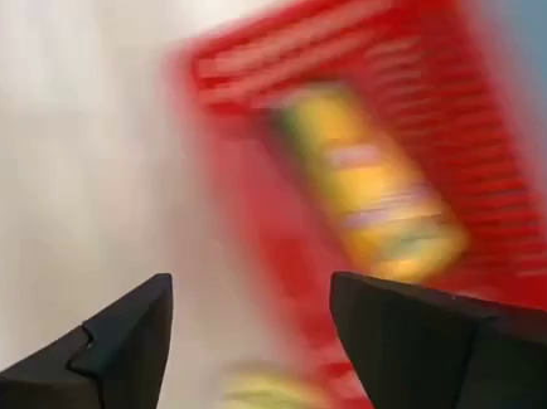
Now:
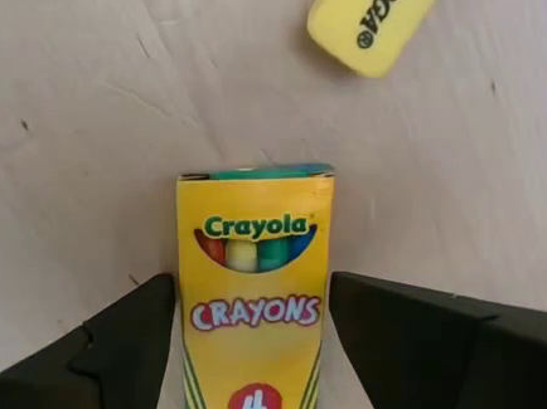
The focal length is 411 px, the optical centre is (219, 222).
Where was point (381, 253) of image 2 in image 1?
out of view
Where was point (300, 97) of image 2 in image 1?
out of view
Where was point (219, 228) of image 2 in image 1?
out of view
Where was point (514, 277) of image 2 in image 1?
out of view
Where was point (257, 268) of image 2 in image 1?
out of view
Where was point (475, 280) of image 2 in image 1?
out of view
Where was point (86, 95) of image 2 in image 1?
out of view
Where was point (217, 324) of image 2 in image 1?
out of view
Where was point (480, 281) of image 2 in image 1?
out of view
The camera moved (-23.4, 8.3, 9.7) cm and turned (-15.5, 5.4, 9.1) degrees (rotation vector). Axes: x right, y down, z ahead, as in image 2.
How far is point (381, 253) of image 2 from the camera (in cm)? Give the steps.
Match in image 1: out of view, so can't triangulate
Estimated depth ≈ 11.3 cm
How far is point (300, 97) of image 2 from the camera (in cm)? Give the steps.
Match in image 1: out of view, so can't triangulate
Estimated depth ≈ 9.8 cm
